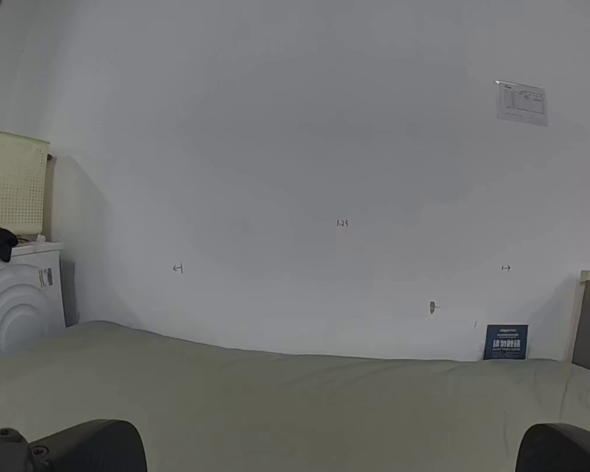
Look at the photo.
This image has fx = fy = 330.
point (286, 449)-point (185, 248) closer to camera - point (286, 449)
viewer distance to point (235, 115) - 4.0 feet
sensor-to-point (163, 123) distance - 4.3 feet
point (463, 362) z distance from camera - 3.2 feet
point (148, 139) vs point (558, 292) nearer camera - point (558, 292)
